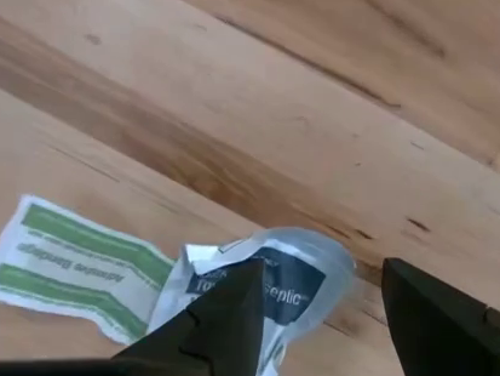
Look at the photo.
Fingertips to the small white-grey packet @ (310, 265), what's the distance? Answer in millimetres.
6
